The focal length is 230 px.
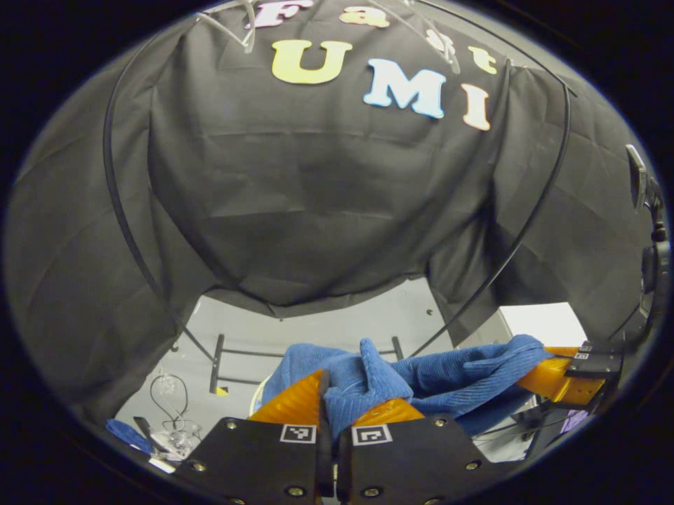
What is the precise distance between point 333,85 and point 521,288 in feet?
4.55

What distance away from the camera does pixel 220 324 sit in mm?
928

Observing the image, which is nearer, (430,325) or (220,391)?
(220,391)

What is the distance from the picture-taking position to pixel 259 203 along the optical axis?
774 mm

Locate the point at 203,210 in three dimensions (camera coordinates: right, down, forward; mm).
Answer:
(-521, -187, 751)

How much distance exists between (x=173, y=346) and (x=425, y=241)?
1.34 meters

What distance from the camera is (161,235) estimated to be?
2.464 ft

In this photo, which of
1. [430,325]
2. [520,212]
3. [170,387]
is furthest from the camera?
[430,325]

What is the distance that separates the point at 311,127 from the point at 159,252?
84.7 centimetres

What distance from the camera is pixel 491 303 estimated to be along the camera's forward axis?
1.08 metres

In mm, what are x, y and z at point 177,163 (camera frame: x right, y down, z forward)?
(-601, -384, 624)

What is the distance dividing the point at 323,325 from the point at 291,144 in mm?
889

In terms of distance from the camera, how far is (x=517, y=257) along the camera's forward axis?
941 millimetres

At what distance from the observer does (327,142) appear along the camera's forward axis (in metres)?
0.68

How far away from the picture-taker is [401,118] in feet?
2.15

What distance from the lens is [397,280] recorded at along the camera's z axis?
1190 mm

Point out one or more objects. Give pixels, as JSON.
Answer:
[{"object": "blue garment", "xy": [448, 368]}]

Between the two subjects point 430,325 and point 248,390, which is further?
point 430,325
